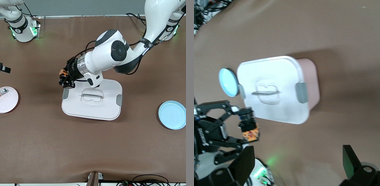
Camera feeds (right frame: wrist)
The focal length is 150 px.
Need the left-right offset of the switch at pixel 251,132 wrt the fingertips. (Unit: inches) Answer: 4.6 in to the left
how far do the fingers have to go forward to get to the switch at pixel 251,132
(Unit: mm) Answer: 170 mm
